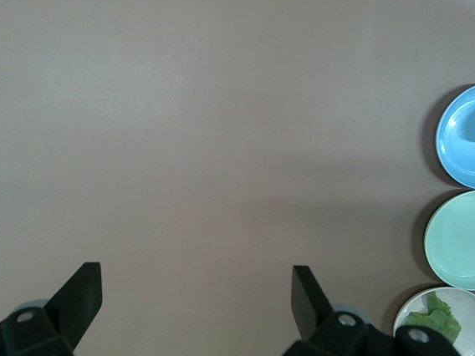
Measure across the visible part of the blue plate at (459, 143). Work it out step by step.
Actual size ≈ 15.9 cm
Edge pixels: (458, 95), (458, 182)
Size in pixels = 182 - 95 = 87 px
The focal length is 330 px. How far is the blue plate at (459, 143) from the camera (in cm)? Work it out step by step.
Depth = focal length * actual size / size in pixels = 330 * 15.9 / 87 = 60.3 cm
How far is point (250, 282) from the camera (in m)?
0.644
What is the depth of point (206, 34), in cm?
59.2
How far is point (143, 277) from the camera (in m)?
0.645
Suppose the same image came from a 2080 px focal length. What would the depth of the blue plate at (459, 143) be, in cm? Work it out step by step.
Depth = focal length * actual size / size in pixels = 2080 * 15.9 / 87 = 380.1 cm
